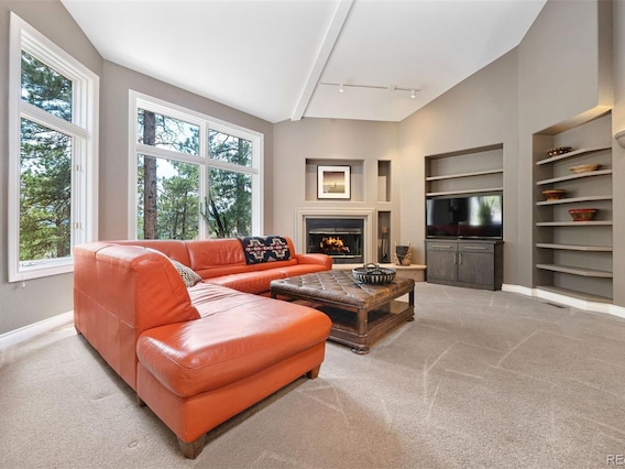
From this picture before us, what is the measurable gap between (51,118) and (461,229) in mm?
5400

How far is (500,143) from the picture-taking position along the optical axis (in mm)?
4321

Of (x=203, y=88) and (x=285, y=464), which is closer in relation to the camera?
(x=285, y=464)

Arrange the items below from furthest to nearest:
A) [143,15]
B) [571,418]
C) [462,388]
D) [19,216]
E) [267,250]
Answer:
[267,250], [143,15], [19,216], [462,388], [571,418]

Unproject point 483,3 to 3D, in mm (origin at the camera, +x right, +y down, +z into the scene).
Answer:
(1939, -2603, 3206)

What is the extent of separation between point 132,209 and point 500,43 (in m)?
5.42

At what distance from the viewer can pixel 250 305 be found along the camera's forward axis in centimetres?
181

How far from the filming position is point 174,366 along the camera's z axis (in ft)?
3.75

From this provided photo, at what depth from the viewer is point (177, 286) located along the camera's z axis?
4.96 ft

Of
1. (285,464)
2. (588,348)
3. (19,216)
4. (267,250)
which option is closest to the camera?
(285,464)

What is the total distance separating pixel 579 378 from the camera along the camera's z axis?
1714 millimetres

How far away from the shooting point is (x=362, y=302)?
6.96 feet

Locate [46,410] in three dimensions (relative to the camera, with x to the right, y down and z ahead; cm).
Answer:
(-133, 88, 153)

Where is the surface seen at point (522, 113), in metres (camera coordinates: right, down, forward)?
(2.99, -1.71, 4.01)

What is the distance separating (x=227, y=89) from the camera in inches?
178

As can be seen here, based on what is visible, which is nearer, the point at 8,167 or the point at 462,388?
the point at 462,388

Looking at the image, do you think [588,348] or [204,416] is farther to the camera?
[588,348]

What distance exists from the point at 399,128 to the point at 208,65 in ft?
12.0

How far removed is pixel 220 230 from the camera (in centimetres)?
479

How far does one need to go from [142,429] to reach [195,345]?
559mm

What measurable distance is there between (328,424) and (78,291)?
2169mm

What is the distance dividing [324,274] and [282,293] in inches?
25.7

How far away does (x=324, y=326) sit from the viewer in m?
1.68
